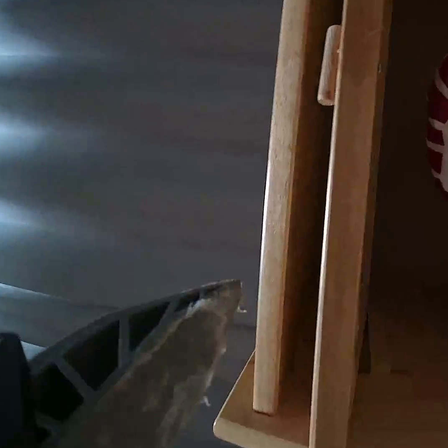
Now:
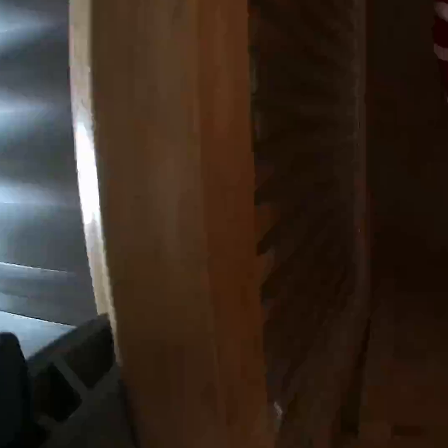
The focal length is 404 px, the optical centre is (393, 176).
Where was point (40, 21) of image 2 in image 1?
[47, 52]
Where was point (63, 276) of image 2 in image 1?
[35, 296]
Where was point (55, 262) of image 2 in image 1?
[32, 281]
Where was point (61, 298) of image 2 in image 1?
[33, 318]
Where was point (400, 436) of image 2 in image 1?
[394, 376]
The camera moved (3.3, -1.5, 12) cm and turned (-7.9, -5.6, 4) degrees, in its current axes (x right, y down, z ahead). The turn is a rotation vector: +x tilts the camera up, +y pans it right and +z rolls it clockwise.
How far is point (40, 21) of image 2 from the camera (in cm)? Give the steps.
Same point in image 1: (47, 52)
Lens distortion: too large to triangulate
Depth by eye ≈ 91.2 cm
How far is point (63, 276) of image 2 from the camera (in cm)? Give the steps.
Same point in image 1: (35, 296)
Lens distortion: too large to triangulate
Depth by eye ≈ 99.1 cm
